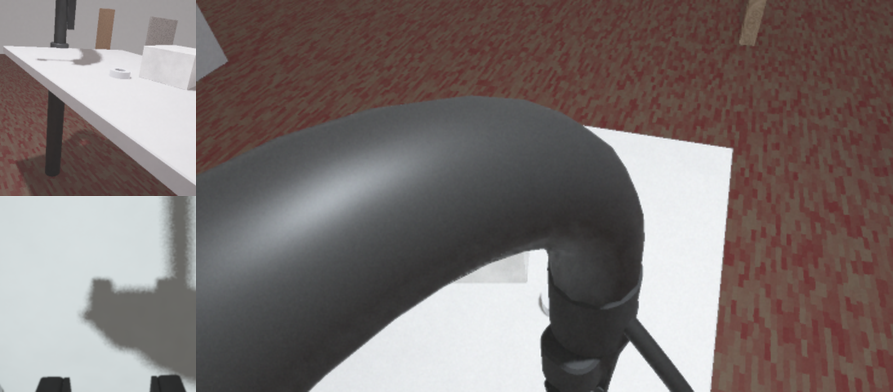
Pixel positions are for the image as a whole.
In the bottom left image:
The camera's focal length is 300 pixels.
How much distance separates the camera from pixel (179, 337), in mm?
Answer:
Approx. 248 millimeters.
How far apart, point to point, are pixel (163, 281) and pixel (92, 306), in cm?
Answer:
Approx. 5.8 centimeters.
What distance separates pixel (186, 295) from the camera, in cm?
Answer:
Approx. 22.3 centimeters.
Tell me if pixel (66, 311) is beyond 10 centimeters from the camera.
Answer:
Yes.
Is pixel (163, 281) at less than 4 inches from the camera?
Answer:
No.
